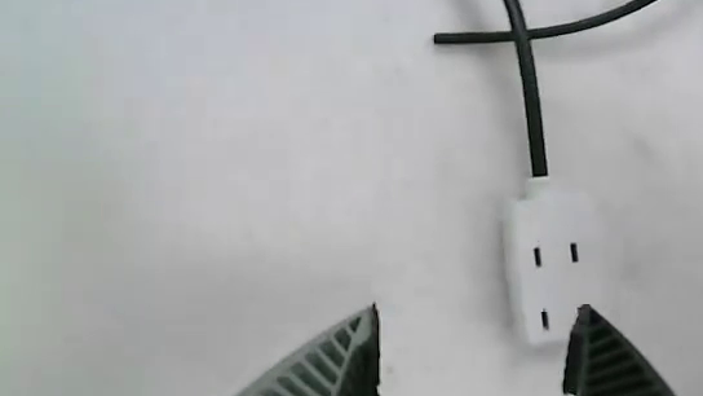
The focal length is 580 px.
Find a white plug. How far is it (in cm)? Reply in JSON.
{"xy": [552, 228], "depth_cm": 20.8}
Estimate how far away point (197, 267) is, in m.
0.235
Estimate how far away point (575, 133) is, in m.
0.202
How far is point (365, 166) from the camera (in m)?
0.216
